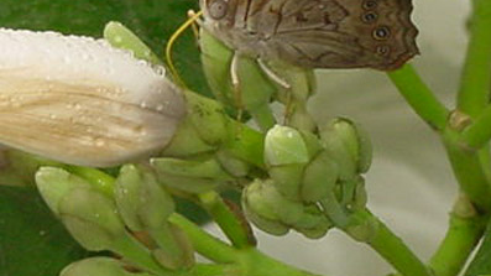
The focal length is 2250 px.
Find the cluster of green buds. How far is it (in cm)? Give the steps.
Location: (205, 180)
Edge pixels: (69, 232), (366, 135)
Span in pixels = √((366 − 69)² + (232 − 135)²) = 312 px
True span ≈ 3.7 cm
Distance = focal length × true span ÷ span in pixels = 2250 × 3.7 ÷ 312 = 26.7 cm
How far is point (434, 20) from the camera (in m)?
0.387
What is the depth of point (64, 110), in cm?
25.1
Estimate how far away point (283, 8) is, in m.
0.276
